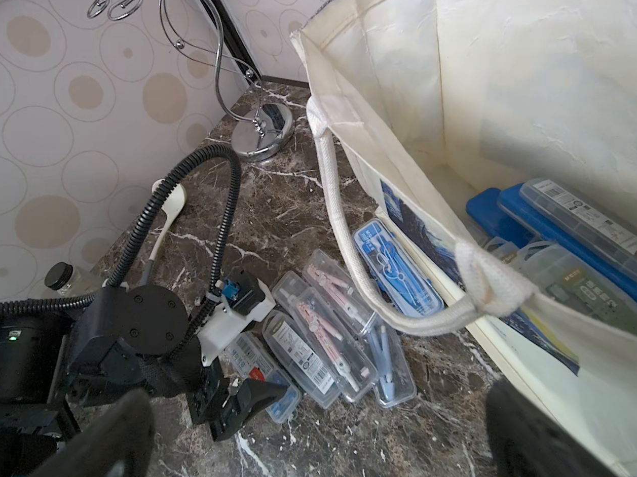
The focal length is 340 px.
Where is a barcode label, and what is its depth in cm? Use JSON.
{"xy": [304, 356], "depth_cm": 42.6}
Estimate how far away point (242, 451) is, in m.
0.41
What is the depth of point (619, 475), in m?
0.28
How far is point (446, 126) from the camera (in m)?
0.44
